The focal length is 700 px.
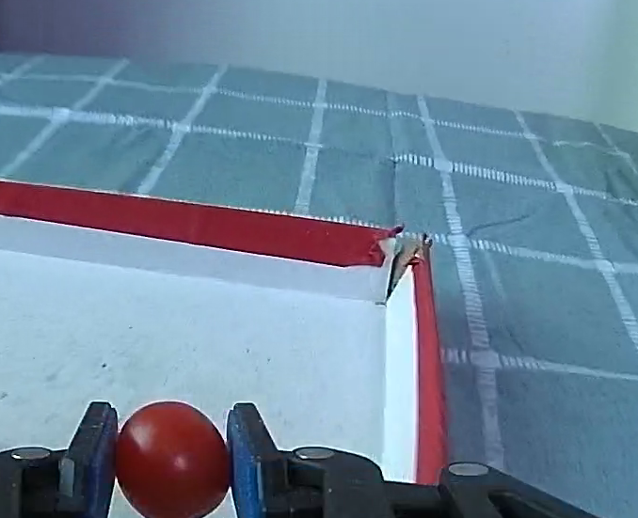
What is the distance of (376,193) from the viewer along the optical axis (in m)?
0.43

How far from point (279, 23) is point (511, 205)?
784 millimetres

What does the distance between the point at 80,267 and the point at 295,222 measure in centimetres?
10.1

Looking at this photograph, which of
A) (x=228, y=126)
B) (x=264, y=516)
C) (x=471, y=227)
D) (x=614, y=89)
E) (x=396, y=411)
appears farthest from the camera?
(x=614, y=89)

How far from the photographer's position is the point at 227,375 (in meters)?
0.27

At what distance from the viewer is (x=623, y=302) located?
0.36 meters

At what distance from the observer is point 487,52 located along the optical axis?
1.04 meters

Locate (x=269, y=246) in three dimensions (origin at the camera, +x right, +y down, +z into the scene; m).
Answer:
(-0.022, -0.005, 0.313)

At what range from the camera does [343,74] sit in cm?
112.6

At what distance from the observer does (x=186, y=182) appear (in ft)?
1.35

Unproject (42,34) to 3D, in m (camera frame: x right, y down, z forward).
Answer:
(-0.528, -0.446, 1.253)

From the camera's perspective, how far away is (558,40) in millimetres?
994

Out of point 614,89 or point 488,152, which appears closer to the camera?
point 488,152

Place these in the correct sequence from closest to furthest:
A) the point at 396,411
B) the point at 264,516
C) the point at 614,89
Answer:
1. the point at 264,516
2. the point at 396,411
3. the point at 614,89

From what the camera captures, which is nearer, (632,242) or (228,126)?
(632,242)

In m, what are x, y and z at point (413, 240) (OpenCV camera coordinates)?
(0.042, -0.008, 0.308)

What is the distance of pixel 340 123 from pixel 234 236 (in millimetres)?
245

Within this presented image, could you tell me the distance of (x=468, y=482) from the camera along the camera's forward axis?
0.09 meters

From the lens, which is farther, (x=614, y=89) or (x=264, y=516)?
(x=614, y=89)

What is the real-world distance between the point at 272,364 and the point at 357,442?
0.166ft

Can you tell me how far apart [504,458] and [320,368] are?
0.08m

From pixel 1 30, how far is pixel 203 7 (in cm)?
46.4

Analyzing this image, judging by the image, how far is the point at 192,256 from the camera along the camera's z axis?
0.31 m
